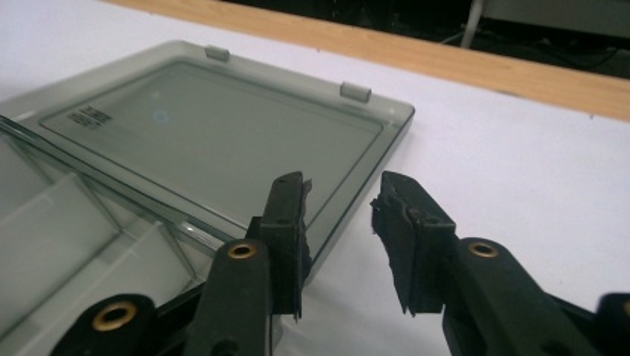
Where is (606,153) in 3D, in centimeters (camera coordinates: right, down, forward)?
(16.8, -1.5, 18.3)

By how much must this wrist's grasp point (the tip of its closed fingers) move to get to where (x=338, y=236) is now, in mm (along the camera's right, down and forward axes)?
(2, 19, 38)

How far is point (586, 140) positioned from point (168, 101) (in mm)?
264

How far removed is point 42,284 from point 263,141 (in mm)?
121

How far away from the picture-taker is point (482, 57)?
0.30 metres

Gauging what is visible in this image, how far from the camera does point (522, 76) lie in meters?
0.28

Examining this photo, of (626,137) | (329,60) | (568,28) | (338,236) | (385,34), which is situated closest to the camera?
(338,236)

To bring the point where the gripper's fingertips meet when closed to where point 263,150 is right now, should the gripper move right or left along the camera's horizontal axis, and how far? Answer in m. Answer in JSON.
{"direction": "left", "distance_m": 0.038}

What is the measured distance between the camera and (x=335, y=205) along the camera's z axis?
0.16m

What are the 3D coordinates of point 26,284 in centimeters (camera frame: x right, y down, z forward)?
(-11.1, 4.1, 12.4)

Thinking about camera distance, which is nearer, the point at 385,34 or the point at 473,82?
the point at 473,82

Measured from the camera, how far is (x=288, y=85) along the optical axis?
23.8 centimetres

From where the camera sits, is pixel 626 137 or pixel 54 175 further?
pixel 626 137

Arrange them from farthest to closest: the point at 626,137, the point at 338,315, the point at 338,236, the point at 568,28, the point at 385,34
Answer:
1. the point at 568,28
2. the point at 385,34
3. the point at 626,137
4. the point at 338,236
5. the point at 338,315

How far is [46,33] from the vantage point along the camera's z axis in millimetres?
315

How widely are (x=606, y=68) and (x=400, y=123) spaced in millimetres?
1764

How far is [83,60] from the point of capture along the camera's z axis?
27.9 cm

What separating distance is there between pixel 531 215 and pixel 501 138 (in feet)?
0.19

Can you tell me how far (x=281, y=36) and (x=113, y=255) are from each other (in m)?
0.27

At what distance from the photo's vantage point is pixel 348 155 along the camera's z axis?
186 millimetres

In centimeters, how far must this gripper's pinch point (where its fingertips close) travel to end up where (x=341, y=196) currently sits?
5.2

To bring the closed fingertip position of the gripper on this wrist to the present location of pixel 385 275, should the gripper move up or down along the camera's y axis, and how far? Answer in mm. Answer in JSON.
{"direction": "down", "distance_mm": 33}

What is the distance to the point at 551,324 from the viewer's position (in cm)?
4.9

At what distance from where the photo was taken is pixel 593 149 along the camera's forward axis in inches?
7.30

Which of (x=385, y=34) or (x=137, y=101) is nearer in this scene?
(x=137, y=101)

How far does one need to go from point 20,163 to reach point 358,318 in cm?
16.9

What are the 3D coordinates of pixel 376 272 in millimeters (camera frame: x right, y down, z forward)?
(27, 40, 140)
